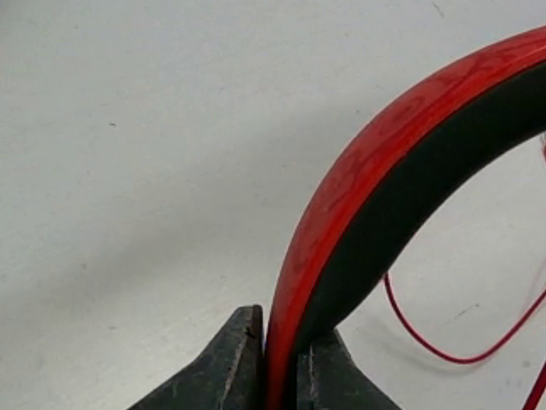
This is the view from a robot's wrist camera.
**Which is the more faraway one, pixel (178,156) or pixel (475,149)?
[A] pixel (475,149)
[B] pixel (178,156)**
B

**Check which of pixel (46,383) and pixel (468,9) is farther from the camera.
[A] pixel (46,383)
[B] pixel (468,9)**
B

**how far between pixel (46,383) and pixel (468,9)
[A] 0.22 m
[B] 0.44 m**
B

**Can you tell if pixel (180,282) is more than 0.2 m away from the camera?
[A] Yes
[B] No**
A

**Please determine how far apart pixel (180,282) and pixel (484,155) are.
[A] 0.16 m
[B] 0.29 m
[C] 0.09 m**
B

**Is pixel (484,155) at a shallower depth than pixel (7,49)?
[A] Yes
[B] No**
A

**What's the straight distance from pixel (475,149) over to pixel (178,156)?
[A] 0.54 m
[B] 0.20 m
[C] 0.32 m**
C

